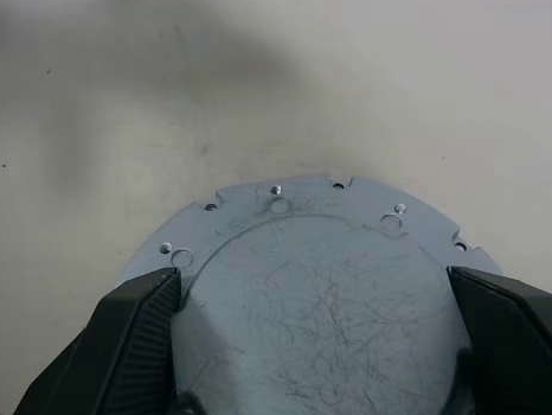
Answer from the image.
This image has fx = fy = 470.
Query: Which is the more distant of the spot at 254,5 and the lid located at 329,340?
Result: the spot at 254,5
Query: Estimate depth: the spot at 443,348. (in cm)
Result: around 8.6cm
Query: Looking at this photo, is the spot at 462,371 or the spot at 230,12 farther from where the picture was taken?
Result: the spot at 230,12
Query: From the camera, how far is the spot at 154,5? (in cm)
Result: around 18.6cm
